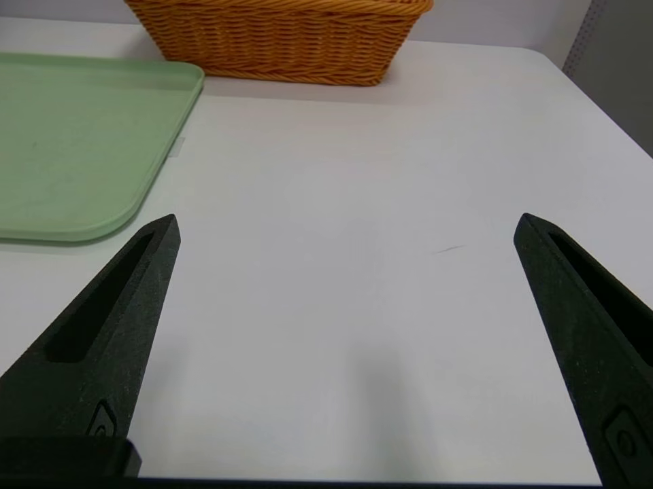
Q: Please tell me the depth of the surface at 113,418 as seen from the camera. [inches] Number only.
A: 3.0
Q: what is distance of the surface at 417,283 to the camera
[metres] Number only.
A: 0.252
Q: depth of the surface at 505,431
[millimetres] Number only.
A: 191
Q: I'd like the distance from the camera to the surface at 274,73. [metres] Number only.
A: 0.445
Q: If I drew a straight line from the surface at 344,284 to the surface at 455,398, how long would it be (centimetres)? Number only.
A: 8.2
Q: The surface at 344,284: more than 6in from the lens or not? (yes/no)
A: Yes
